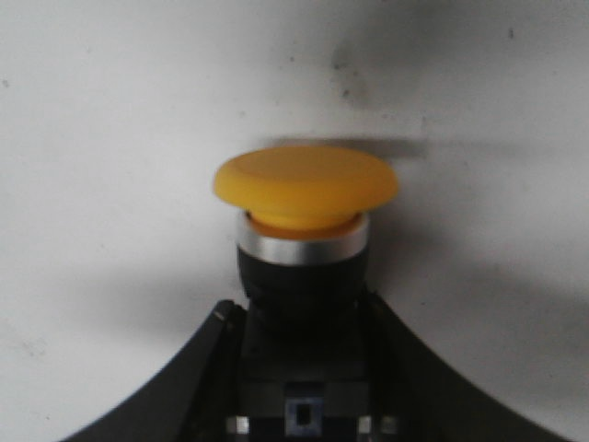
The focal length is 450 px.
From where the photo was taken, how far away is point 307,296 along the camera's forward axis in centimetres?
9.0

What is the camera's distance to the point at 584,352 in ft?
0.424

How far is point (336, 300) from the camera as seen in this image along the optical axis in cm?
9.3

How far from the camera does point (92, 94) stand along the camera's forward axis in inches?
4.85

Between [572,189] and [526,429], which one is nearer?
[526,429]

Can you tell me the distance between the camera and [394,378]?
0.079 meters

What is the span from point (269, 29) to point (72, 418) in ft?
0.482

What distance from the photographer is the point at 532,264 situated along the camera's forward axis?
123mm

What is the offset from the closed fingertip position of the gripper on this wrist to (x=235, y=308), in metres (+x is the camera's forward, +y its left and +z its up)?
(-0.009, 0.016, 0.009)

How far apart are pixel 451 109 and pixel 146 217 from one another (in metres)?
0.089

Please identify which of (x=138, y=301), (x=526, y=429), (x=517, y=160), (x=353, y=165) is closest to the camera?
(x=526, y=429)

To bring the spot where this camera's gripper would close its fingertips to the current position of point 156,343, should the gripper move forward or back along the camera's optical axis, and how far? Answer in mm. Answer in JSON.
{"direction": "forward", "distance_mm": 30}

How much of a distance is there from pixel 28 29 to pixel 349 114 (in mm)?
87

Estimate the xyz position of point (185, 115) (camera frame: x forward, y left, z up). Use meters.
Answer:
(0.122, 0.029, 0.025)

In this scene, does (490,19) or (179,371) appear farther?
(490,19)

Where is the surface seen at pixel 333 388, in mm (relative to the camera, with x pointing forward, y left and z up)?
(94, -9, -37)

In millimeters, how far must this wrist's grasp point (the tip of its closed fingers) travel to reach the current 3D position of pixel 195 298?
40

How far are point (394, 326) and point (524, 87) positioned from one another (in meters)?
0.065

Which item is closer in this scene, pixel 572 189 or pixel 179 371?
pixel 179 371

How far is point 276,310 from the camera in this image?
0.093 m

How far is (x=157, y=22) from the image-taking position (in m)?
0.115

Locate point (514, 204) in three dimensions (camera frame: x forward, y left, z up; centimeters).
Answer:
(11.9, -5.8, 0.1)

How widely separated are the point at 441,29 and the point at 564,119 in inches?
1.46

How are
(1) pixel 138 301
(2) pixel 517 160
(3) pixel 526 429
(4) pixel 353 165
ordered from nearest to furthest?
(3) pixel 526 429 < (4) pixel 353 165 < (2) pixel 517 160 < (1) pixel 138 301

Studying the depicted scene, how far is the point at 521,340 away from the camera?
0.131 meters

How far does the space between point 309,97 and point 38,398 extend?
0.462 ft

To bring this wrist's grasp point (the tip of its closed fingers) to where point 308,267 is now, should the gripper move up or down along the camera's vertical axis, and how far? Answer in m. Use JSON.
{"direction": "up", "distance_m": 0.021}
